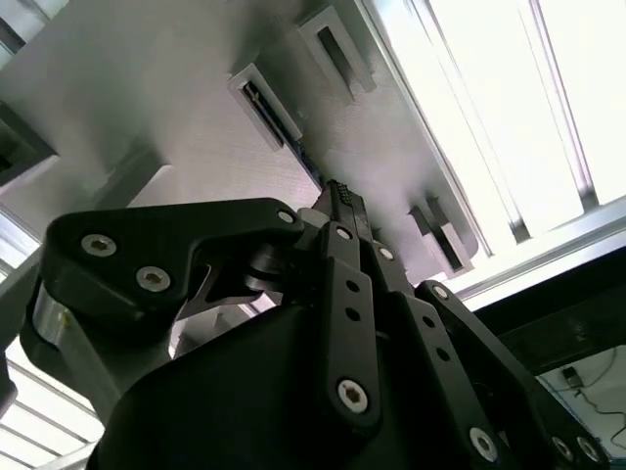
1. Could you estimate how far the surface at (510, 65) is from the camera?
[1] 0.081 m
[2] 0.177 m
2
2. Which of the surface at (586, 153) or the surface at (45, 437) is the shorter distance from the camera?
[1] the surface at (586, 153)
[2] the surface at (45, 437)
1
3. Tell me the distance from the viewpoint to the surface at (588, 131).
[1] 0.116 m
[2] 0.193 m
2
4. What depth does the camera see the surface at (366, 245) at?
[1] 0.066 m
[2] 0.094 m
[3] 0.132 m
3
